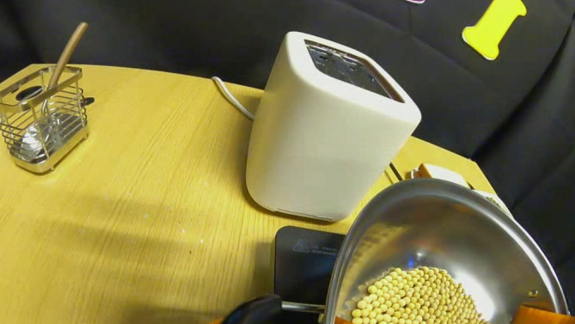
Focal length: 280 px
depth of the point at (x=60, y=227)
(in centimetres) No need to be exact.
The point at (x=60, y=227) is at a depth of 18 cm.
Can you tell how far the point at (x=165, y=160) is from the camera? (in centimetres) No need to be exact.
The distance from the camera to the point at (x=165, y=160) is 30 cm.
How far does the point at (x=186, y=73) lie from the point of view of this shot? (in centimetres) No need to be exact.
In camera coordinates, the point at (x=186, y=73) has a depth of 53 cm.
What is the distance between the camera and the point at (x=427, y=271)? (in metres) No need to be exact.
The camera is separated from the point at (x=427, y=271) by 0.21 m.
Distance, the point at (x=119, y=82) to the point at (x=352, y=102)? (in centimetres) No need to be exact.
The straight-line distance between the point at (x=119, y=82) and the point at (x=352, y=102) is 43 cm.
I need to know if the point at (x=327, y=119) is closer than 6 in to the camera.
no
